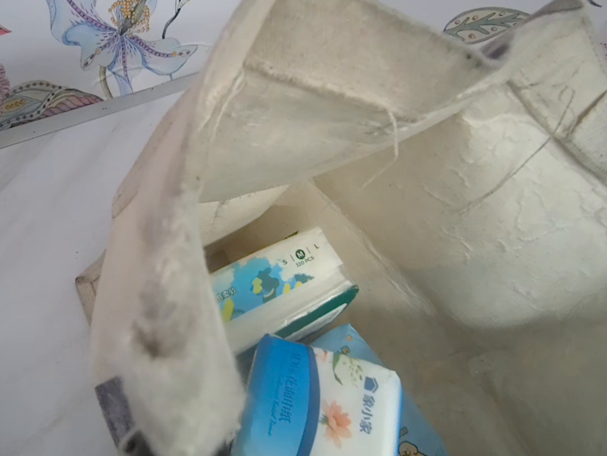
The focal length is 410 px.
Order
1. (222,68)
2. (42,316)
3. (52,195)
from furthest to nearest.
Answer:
1. (52,195)
2. (42,316)
3. (222,68)

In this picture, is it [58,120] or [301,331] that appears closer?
[301,331]

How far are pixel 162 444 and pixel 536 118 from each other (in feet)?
0.667

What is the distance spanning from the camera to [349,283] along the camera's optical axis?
0.265 meters

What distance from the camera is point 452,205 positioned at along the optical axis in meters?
0.254

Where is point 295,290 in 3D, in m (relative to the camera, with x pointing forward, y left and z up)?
(0.247, 0.007, -0.033)

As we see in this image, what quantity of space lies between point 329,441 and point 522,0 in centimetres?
48.4

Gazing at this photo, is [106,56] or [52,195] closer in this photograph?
[52,195]

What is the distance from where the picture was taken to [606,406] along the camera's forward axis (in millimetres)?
265

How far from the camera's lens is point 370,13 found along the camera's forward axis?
0.104m

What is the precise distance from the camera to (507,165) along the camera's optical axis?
0.227 m

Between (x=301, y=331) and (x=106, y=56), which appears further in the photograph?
(x=106, y=56)

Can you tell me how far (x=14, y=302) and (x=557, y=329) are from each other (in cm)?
34.9

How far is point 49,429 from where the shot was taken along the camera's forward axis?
25.7 centimetres

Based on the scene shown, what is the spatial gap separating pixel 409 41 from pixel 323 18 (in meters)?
0.030

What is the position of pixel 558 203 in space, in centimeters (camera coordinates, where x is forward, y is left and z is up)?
(23.4, -11.2, 1.2)

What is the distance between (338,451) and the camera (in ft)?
0.545

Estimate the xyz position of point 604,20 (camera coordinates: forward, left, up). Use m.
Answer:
(0.469, -0.265, 0.181)

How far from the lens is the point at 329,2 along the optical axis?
0.315 ft

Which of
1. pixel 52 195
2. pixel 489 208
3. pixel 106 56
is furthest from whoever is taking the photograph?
pixel 106 56

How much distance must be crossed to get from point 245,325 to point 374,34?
0.521 ft

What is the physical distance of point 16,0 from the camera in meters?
0.292

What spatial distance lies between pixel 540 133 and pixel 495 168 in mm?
22
